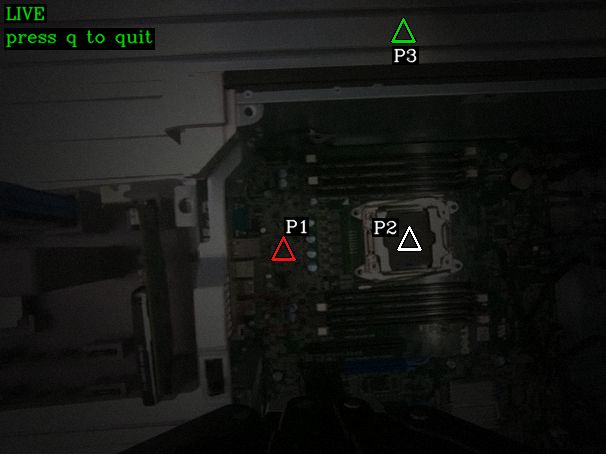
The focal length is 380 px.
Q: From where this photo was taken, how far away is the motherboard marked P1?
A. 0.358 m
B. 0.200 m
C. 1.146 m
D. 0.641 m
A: A.
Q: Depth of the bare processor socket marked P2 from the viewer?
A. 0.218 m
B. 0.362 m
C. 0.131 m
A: B.
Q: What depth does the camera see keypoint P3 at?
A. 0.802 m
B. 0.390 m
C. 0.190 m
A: B.
